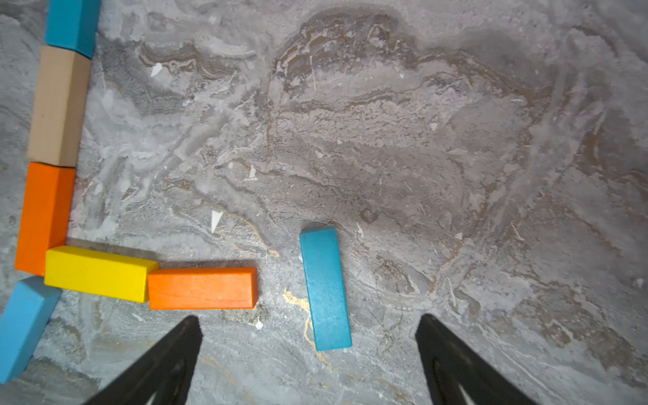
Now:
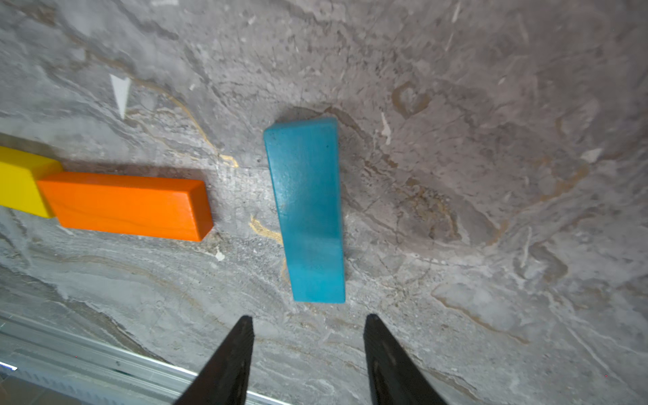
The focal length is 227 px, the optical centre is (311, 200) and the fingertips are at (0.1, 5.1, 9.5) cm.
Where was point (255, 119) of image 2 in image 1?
[291, 229]
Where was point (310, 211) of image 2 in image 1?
[326, 281]
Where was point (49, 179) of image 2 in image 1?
[155, 273]
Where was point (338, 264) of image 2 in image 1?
[345, 318]
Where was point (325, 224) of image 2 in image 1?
[336, 289]
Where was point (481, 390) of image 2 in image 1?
out of view
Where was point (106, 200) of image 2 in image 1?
[193, 284]
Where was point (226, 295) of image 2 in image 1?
[259, 364]
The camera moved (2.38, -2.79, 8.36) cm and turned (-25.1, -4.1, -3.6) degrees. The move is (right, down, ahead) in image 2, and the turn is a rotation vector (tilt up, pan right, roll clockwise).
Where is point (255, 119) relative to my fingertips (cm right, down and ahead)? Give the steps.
Match in image 1: (291, 229)
Lens distortion: small
Without the rotation = (291, 229) rotated by (25.1, 4.1, 3.6) degrees = (308, 126)
Disparity in x = 308 - 255 = 53 px
Pixels from centre = 308 - 311 = -3 px
Depth = (focal length * move right - pixels from centre * move ahead) / disparity = (227 * 2.38 - (-3) * 8.36) / 53 = (540.26 - (-25.08)) / 53 = 565.34 / 53 = 10.7 cm
Right of the camera: about -2.6 cm
Down from the camera: about -3.5 cm
Offset = (right, down, depth) - fingertips = (-2.6, -3.5, 10.7) - (0.1, 5.1, 9.5) = (-2.7, -8.6, 1.2) cm
Is that point where the fingertips would close? no
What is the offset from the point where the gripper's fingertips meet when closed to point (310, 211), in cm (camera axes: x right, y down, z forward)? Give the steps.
Match in image 1: (326, 281)
Lens distortion: small, but non-square pixels can throw off triangulation
Depth: about 10.4 cm
Right of the camera = (x - centre x) * depth / focal length = (310 - 311) * 10.4 / 227 = 0.0 cm
Down from the camera = (y - centre y) * depth / focal length = (211 - 200) * 10.4 / 227 = 0.5 cm
Offset = (right, down, depth) - fingertips = (0.0, 0.5, 10.4) - (0.1, 5.1, 9.5) = (-0.1, -4.6, 0.9) cm
Is that point where the fingertips would close? no
